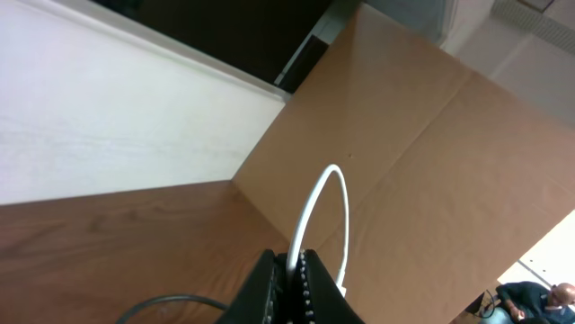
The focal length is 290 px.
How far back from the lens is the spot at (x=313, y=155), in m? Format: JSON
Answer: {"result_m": 0.978}
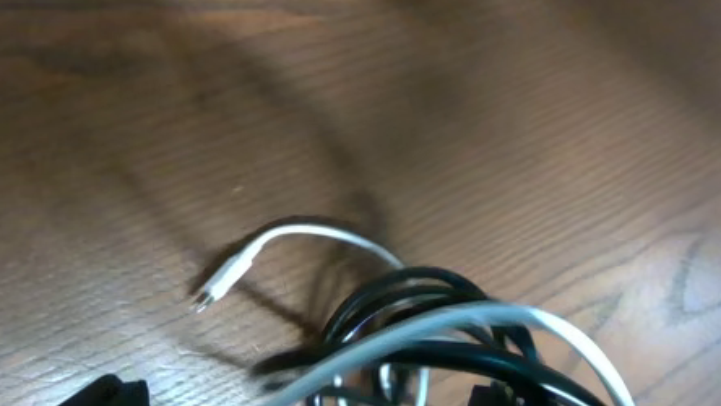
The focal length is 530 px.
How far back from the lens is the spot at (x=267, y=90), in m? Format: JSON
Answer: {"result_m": 0.200}
